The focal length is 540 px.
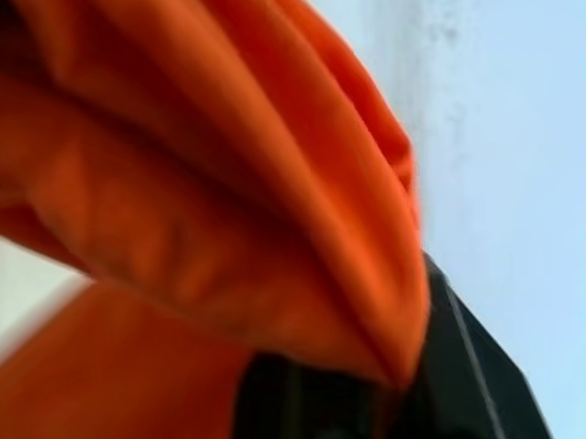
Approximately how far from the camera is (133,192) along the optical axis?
67 mm

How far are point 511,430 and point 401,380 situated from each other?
0.01 meters

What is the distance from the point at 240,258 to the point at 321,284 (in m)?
0.01

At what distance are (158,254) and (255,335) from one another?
1.5cm

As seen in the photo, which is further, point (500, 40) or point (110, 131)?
point (500, 40)

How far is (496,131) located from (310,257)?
67.4 cm

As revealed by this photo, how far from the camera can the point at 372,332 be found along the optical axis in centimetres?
6.1

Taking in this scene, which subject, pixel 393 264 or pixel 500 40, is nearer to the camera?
pixel 393 264

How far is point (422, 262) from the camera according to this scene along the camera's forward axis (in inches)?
2.56

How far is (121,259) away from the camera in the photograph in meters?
0.07

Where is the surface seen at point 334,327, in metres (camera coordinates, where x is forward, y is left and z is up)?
(0.062, -0.005, -0.012)

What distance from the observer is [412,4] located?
0.65 meters

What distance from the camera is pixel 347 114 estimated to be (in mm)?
66

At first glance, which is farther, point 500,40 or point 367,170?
point 500,40

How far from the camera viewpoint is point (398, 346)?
2.39 inches

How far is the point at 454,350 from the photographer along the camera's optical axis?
0.06 metres

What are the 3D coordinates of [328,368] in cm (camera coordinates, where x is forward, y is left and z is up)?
(6.1, -0.4, -1.7)

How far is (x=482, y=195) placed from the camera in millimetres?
700

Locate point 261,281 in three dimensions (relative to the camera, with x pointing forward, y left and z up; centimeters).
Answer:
(6.4, 0.4, -0.7)
